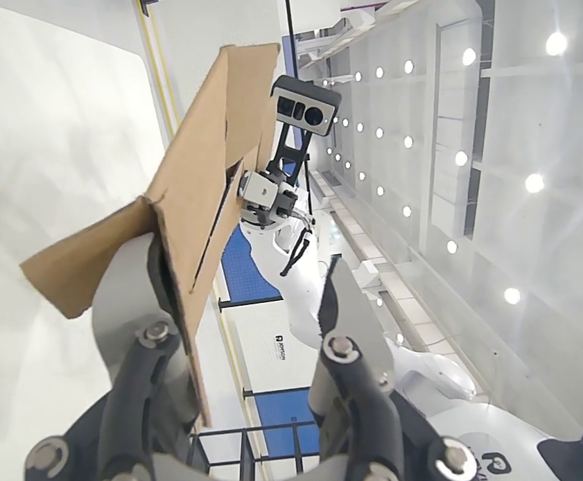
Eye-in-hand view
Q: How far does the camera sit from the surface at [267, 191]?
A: Its depth is about 27.4 centimeters.
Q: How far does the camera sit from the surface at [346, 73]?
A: Its depth is about 713.8 centimeters.
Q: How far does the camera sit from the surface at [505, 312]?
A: Its depth is about 460.3 centimeters.
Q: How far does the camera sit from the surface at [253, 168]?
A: Its depth is about 26.6 centimeters.
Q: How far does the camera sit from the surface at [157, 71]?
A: Its depth is about 270.6 centimeters.
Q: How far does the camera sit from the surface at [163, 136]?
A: Its depth is about 267.9 centimeters.
